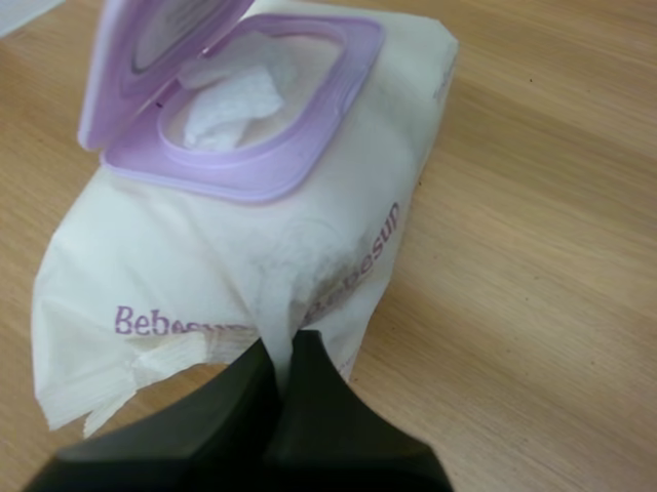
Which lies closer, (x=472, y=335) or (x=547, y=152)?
(x=472, y=335)

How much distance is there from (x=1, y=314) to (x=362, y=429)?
0.214 metres

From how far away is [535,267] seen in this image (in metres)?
0.206

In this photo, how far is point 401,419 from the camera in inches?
6.79

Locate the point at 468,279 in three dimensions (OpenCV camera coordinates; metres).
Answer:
(0.068, 0.017, 0.203)

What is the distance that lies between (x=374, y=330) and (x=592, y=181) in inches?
6.24

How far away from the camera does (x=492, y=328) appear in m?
0.191

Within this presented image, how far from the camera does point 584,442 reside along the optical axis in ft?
0.551

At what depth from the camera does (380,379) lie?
18.1 cm

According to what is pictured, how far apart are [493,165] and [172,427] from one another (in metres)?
0.224

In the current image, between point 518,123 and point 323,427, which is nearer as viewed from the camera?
point 323,427

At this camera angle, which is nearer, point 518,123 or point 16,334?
point 16,334

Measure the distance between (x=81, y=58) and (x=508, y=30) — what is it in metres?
0.318

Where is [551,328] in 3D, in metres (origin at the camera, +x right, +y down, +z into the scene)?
(0.104, 0.040, 0.191)

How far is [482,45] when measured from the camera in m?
0.291

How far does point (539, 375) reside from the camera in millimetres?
181

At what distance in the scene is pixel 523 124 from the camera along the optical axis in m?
0.253
